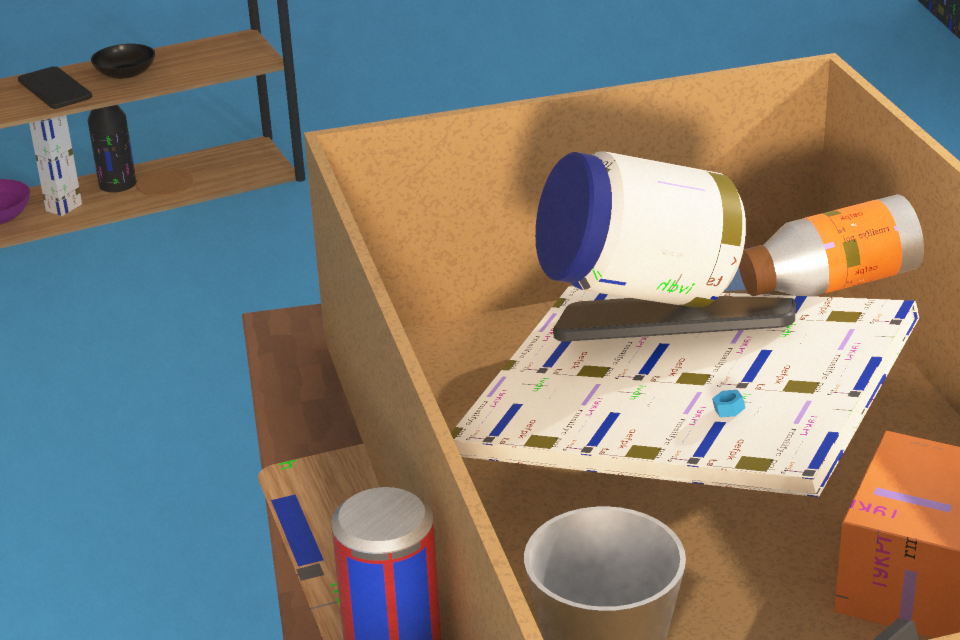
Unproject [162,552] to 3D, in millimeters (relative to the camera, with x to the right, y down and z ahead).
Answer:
(-383, 280, 2101)

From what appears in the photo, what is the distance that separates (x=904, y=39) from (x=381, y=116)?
1.023 metres

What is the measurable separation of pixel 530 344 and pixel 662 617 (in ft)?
0.855

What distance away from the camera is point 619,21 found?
3.456 meters

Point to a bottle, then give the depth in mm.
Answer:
[836, 250], 1075 mm

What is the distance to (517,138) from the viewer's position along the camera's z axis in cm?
124.8

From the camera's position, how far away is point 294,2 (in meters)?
3.607

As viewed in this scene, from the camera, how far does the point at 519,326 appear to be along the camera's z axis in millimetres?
1299

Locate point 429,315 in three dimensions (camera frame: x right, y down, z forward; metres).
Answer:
(-0.038, -0.003, 1.305)

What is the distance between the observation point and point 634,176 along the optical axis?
1.040 m

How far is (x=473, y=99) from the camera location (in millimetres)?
3170

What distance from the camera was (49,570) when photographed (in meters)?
2.080

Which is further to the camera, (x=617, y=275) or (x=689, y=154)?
(x=689, y=154)

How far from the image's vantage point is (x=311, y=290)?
2.613 meters

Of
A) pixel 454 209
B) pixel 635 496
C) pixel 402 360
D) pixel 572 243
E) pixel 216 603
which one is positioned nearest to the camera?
pixel 402 360

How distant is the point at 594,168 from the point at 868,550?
0.272 meters

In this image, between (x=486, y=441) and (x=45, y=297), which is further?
(x=45, y=297)

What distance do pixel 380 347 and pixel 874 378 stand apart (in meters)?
0.289

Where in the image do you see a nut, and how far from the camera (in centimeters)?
[728,403], 100.5 centimeters
